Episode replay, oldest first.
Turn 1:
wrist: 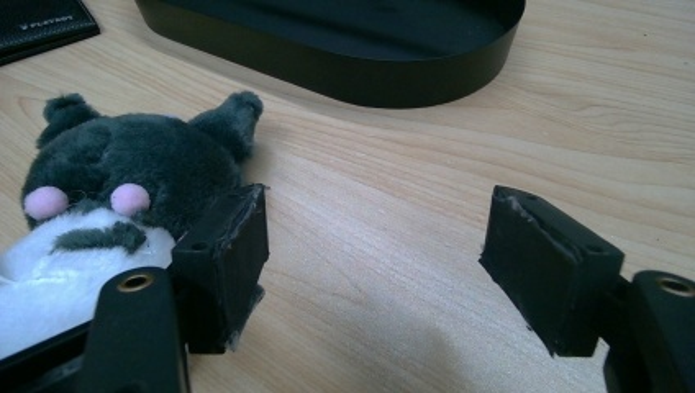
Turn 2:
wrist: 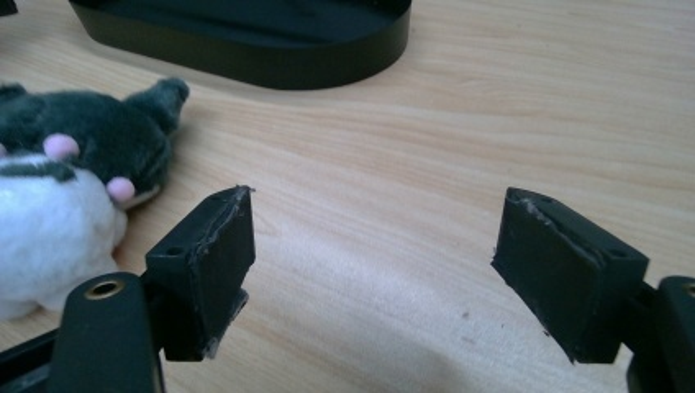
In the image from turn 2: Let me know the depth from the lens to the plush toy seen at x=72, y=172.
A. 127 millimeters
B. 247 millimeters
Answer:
A. 127 millimeters
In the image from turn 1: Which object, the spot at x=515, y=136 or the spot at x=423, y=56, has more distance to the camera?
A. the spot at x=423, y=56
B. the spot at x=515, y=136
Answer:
A. the spot at x=423, y=56
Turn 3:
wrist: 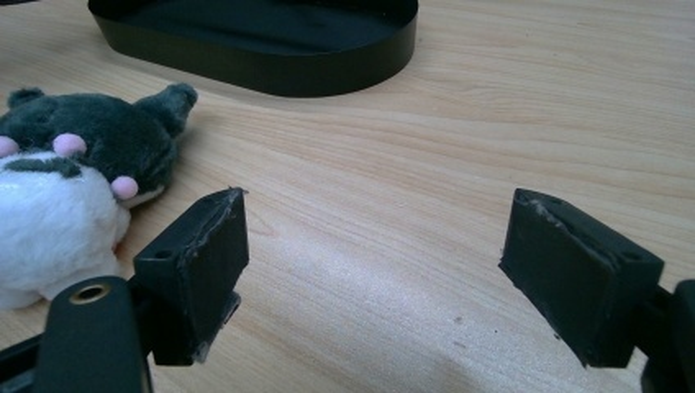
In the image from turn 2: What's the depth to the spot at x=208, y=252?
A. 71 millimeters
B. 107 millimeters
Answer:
A. 71 millimeters
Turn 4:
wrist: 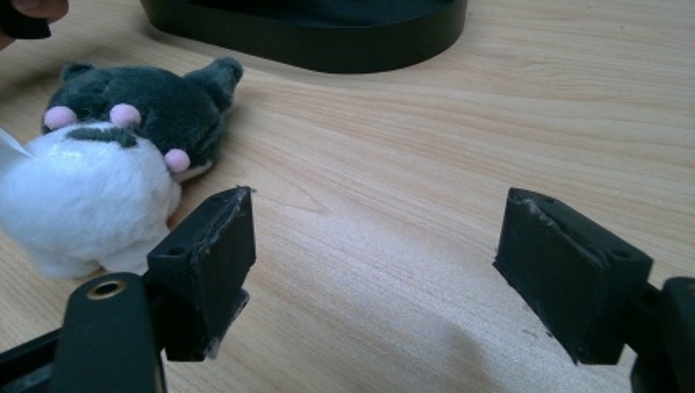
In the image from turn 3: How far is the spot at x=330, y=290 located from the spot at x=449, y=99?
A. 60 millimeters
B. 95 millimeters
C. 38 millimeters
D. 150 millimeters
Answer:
D. 150 millimeters
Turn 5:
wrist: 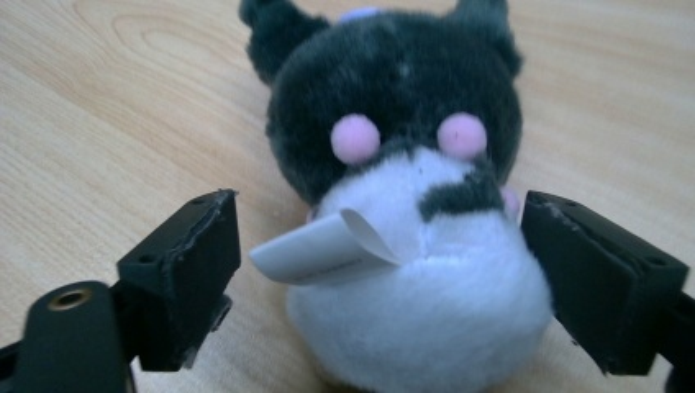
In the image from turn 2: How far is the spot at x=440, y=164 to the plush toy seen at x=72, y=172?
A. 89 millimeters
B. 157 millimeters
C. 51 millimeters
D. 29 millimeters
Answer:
B. 157 millimeters
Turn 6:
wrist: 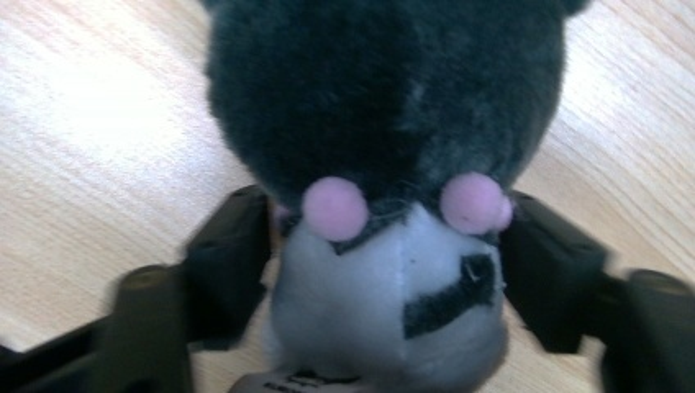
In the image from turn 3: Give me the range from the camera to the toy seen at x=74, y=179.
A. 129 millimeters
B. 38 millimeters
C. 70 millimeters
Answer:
A. 129 millimeters
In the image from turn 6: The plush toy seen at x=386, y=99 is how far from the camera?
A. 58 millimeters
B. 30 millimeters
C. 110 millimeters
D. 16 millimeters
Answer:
A. 58 millimeters
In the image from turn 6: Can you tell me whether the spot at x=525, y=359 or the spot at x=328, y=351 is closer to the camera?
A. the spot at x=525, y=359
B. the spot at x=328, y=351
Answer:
B. the spot at x=328, y=351
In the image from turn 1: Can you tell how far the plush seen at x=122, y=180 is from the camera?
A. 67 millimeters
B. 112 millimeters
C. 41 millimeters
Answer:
B. 112 millimeters
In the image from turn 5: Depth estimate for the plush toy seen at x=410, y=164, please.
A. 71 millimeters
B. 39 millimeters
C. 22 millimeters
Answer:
A. 71 millimeters
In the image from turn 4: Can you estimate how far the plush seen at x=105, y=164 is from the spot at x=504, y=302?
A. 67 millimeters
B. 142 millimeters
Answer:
B. 142 millimeters
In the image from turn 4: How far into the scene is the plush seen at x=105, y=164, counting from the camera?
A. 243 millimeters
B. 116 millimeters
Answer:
B. 116 millimeters
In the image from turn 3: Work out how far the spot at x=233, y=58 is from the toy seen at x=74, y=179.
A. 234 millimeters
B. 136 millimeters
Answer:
B. 136 millimeters
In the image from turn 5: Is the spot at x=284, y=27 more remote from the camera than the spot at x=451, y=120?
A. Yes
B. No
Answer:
A. Yes
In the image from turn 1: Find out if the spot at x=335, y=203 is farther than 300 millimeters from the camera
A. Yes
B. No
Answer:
B. No
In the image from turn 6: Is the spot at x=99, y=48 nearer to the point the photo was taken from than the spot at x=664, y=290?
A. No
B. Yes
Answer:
A. No
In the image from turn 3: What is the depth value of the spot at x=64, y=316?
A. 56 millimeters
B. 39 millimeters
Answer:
A. 56 millimeters
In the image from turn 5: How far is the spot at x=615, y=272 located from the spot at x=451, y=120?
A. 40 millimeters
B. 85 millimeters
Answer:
A. 40 millimeters
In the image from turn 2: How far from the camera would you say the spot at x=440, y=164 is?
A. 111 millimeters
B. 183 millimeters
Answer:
B. 183 millimeters
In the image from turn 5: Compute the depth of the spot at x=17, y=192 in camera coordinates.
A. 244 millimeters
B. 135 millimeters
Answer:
B. 135 millimeters
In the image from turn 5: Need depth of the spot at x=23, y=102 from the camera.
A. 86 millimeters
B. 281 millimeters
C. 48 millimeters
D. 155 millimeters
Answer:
D. 155 millimeters
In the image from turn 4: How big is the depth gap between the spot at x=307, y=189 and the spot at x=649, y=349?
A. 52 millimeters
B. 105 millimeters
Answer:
B. 105 millimeters
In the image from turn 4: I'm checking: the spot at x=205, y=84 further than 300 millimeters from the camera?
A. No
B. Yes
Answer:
A. No
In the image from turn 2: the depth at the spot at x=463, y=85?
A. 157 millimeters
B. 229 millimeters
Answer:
B. 229 millimeters
